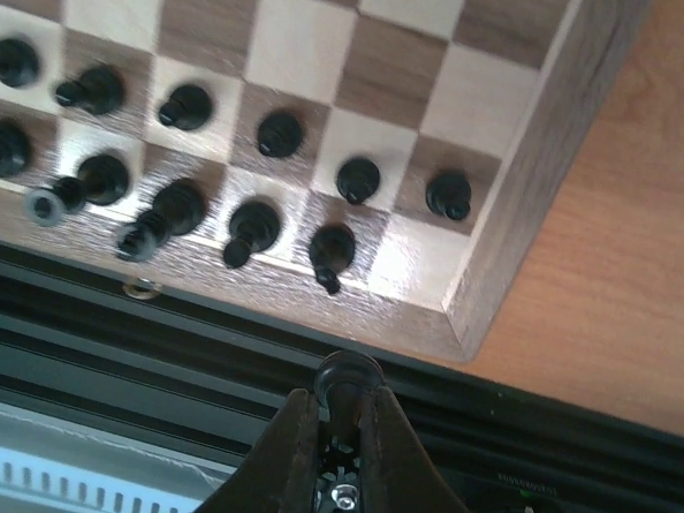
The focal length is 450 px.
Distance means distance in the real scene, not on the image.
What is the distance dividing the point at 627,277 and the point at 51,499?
1.102ft

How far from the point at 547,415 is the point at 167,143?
0.774 ft

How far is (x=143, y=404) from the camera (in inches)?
9.27

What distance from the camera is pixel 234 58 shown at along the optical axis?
0.481 feet

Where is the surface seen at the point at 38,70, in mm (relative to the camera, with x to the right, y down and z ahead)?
(-103, -63, 150)

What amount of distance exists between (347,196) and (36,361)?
19.6cm

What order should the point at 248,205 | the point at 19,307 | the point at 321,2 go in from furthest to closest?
the point at 19,307 → the point at 248,205 → the point at 321,2

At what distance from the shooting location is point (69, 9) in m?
0.143

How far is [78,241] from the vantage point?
17.5 centimetres

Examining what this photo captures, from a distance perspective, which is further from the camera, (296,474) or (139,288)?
(139,288)

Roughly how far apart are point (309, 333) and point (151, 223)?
0.116m

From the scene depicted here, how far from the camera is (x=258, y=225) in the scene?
0.518 ft

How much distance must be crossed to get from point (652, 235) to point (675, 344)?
0.058 m

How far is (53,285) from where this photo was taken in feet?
0.762

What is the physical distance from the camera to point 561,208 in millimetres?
187

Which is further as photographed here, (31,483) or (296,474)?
(31,483)

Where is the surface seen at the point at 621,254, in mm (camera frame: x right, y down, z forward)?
(120, -1, 193)

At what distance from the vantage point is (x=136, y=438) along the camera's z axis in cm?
24.3

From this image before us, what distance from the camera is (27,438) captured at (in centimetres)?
24.8

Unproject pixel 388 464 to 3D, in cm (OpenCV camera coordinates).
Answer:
(0.6, 2.9, 6.2)

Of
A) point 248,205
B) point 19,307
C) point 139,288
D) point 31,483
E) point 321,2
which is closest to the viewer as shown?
point 321,2

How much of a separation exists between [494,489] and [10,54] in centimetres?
27.7
